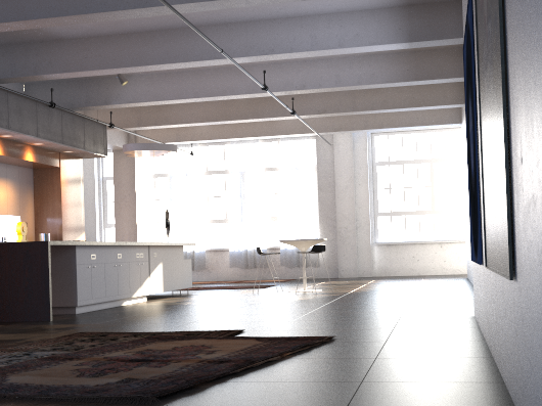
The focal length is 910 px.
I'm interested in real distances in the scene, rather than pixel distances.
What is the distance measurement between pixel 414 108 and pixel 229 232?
7.86 metres

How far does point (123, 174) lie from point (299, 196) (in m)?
4.89

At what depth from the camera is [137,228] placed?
71.8ft

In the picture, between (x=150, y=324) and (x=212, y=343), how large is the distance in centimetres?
264

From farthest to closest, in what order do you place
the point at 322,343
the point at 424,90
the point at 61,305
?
1. the point at 424,90
2. the point at 61,305
3. the point at 322,343

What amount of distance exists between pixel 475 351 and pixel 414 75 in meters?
9.45

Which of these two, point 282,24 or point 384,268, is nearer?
point 282,24

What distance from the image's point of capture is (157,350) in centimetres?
671

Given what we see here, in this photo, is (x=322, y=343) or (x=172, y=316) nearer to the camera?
(x=322, y=343)

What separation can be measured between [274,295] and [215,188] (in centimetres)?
949

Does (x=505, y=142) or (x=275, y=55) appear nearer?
(x=505, y=142)

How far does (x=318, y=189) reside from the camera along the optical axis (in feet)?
78.6

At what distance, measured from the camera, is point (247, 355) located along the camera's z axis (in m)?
6.18

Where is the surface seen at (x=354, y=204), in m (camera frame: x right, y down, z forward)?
(2.14, 0.03, 23.64)

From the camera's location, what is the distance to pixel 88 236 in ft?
81.5

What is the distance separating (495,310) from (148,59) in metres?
8.56

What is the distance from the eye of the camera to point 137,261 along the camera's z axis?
14189 millimetres

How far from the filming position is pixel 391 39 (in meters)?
12.4

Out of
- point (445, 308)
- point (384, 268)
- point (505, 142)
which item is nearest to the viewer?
point (505, 142)

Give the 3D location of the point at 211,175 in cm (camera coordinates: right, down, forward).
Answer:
(-164, -75, 2464)

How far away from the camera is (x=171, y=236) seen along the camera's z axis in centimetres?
2447

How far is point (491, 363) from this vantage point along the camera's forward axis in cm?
565

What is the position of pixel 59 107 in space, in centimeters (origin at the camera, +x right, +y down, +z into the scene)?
(-358, -161, 1523)
